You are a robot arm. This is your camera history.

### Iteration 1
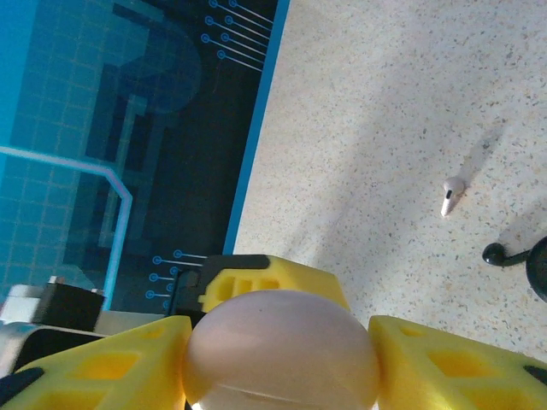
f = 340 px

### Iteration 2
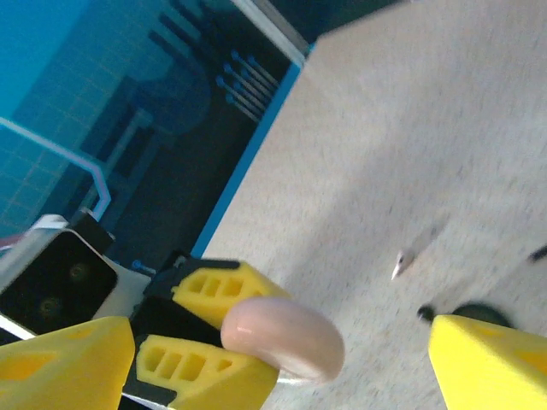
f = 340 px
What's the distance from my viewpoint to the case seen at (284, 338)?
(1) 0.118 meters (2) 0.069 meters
(1) 0.118 meters
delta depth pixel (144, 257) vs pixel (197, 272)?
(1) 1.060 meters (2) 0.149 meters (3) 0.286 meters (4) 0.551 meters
(4) 0.551 meters
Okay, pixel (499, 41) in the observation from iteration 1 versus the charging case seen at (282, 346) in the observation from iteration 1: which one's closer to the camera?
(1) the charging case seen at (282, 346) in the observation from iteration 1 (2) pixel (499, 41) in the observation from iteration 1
(1) the charging case seen at (282, 346) in the observation from iteration 1
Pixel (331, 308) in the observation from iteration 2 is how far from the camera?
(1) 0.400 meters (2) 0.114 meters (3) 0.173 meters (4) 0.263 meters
(1) 0.400 meters
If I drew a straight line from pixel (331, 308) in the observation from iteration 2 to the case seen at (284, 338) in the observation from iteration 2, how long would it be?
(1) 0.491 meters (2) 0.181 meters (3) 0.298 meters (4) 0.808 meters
(3) 0.298 meters
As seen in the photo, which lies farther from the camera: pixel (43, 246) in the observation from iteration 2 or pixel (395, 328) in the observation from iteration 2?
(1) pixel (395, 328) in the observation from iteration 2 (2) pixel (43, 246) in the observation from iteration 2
(1) pixel (395, 328) in the observation from iteration 2
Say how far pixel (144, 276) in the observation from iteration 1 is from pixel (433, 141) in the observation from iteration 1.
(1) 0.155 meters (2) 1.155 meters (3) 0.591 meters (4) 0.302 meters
(3) 0.591 meters
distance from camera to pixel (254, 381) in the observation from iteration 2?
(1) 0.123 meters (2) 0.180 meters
(1) 0.123 meters
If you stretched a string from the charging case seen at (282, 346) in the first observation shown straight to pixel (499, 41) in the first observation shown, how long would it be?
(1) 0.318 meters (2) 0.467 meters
(1) 0.318 meters
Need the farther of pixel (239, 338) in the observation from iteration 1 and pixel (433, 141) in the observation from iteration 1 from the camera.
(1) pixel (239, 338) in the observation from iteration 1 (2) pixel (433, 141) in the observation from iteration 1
(2) pixel (433, 141) in the observation from iteration 1
